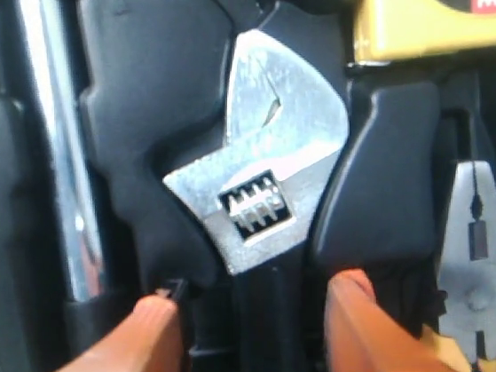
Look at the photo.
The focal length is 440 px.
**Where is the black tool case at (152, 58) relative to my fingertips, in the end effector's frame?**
left 0.026 m, then up 0.066 m, then forward 0.009 m

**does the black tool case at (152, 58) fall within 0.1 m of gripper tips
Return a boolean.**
true

